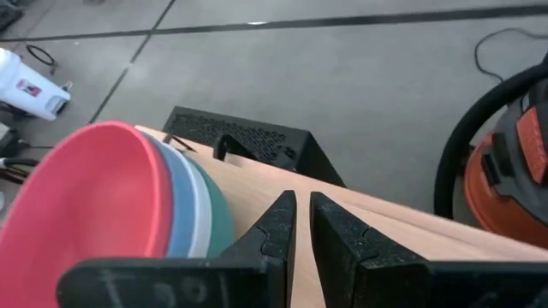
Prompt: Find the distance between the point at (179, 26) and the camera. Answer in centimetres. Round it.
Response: It's about 258 centimetres away.

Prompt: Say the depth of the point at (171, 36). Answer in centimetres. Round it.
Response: The point at (171, 36) sits about 255 centimetres away.

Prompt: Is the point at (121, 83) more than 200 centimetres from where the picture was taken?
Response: Yes

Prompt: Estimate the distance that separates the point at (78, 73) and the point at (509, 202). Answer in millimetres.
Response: It's about 3790 millimetres.

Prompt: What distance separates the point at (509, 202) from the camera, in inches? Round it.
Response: Approximately 26 inches.

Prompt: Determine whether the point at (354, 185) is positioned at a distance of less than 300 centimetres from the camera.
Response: Yes

